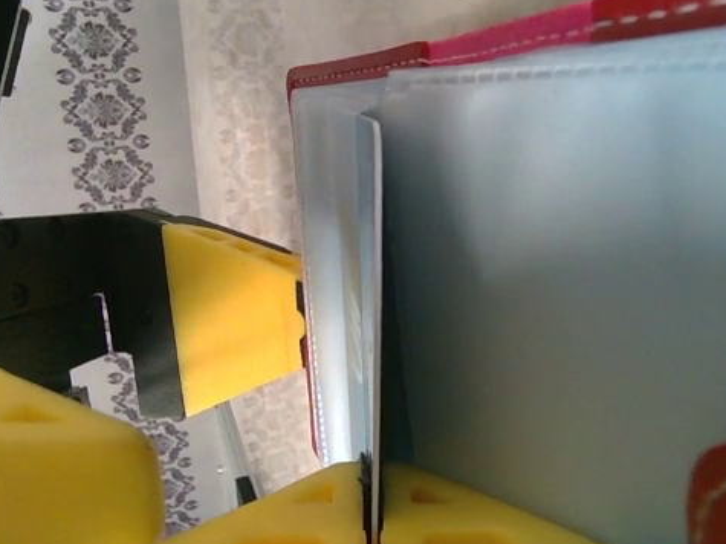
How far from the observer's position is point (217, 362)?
0.579 ft

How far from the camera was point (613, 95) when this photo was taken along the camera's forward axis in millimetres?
58

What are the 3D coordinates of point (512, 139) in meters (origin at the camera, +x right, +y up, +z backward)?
(0.018, 0.016, -0.073)

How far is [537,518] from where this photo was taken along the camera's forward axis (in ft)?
0.23

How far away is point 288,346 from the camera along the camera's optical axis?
16.9cm

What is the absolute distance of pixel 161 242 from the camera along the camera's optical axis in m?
0.18

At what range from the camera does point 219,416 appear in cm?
62.5

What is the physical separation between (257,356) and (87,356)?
5.1cm

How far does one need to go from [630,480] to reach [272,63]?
0.18 meters

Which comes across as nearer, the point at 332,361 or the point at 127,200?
the point at 332,361

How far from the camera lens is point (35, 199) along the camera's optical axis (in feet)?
1.78

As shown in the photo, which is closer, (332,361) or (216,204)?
(332,361)

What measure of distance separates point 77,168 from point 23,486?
547mm

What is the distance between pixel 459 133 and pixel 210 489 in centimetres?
69.5

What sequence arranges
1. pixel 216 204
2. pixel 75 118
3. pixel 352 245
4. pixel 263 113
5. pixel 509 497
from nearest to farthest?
pixel 509 497
pixel 352 245
pixel 263 113
pixel 216 204
pixel 75 118

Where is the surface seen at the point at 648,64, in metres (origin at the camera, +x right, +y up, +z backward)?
(0.026, 0.019, -0.054)

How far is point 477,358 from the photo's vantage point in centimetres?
8.5

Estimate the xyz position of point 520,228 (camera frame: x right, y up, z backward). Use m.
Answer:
(0.019, 0.005, -0.073)

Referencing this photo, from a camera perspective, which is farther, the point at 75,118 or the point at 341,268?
the point at 75,118

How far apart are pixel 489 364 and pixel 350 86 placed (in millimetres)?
63

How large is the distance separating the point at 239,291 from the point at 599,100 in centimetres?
12.8

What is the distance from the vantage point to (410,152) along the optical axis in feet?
0.31

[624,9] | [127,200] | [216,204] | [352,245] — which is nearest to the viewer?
[624,9]
